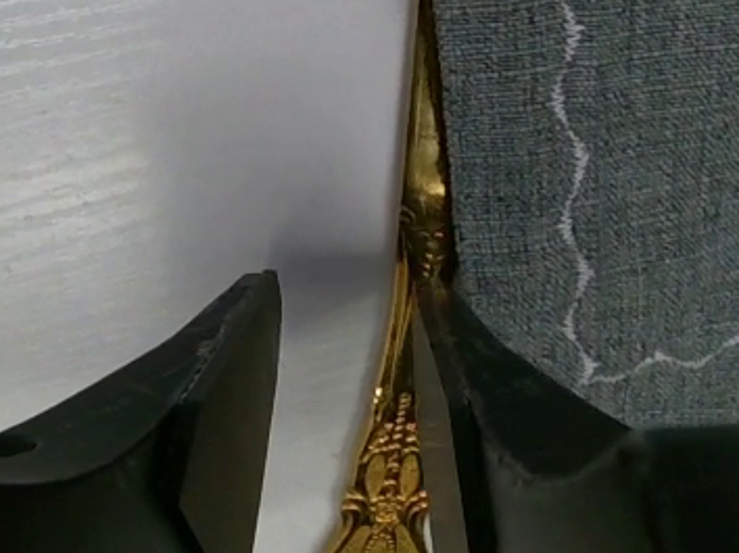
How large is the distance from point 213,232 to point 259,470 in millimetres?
43

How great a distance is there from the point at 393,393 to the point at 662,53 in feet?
0.27

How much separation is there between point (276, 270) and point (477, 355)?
2.37 inches

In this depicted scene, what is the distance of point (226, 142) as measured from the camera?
0.455 ft

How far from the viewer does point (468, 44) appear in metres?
0.13

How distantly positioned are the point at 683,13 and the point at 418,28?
0.153 ft

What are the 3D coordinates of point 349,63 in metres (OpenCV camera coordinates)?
(-0.003, -0.036, 0.134)

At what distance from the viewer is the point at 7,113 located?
0.433ft

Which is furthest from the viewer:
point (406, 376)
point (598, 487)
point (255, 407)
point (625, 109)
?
point (406, 376)

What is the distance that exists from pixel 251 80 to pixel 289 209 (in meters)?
0.03

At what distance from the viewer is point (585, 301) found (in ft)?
0.53

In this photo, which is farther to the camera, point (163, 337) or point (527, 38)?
point (163, 337)

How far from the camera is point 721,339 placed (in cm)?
17.0

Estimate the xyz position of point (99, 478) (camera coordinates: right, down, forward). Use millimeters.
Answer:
(-20, 15, 62)

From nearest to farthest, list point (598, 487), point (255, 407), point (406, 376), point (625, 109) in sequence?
1. point (598, 487)
2. point (255, 407)
3. point (625, 109)
4. point (406, 376)

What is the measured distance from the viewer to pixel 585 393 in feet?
0.57

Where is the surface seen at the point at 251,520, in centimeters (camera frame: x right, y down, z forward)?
(-1.7, 3.4, 11.9)

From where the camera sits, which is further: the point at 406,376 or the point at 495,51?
the point at 406,376

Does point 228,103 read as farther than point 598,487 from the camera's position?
Yes

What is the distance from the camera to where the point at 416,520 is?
18.4 centimetres

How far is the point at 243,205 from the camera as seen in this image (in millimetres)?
145

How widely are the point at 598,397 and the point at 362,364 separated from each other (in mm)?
52

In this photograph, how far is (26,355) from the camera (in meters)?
0.15
